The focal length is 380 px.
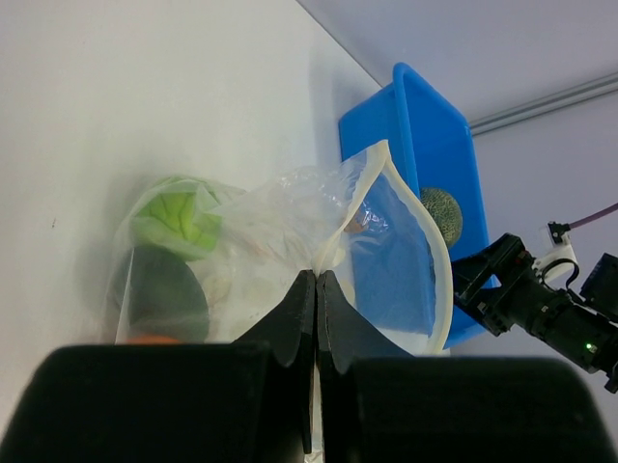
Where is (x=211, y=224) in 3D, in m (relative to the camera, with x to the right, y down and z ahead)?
(-0.087, -0.007, 0.323)

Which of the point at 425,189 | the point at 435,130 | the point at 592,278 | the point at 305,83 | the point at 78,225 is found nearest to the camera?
the point at 78,225

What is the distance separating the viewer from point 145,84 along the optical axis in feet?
1.15

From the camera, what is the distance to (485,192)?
871mm

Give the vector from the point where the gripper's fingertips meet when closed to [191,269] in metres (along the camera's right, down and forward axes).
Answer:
(-0.102, 0.012, 0.163)

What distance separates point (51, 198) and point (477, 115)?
0.87 m

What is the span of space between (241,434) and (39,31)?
371mm

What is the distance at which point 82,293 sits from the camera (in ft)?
0.92

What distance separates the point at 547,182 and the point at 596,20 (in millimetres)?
301

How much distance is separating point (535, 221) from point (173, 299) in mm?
764

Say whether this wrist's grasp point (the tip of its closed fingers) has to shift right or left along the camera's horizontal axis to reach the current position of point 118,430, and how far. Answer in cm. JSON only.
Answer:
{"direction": "left", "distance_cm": 1.7}

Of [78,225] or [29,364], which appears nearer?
[29,364]

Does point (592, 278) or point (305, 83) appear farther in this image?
point (305, 83)

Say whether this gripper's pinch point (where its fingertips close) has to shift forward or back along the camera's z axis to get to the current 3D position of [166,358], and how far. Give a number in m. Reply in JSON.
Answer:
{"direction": "back", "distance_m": 0.115}

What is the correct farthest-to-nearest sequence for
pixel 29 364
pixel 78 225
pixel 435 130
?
1. pixel 435 130
2. pixel 78 225
3. pixel 29 364

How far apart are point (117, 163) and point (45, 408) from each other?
328mm

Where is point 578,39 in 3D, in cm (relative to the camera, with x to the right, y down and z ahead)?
(46.8, -34.2, 65.9)

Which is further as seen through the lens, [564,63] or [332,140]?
[564,63]

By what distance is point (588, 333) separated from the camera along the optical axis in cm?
37.9

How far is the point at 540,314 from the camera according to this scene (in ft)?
1.34

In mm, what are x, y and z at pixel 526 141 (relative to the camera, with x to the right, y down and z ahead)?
(477, -204, 838)

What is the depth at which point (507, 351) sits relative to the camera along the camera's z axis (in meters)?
0.03

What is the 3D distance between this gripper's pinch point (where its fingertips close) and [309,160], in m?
0.39

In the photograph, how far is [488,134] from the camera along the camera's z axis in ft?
2.94

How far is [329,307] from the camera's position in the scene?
103 millimetres

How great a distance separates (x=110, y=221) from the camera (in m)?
0.30

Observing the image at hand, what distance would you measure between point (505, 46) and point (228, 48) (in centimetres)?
52.3
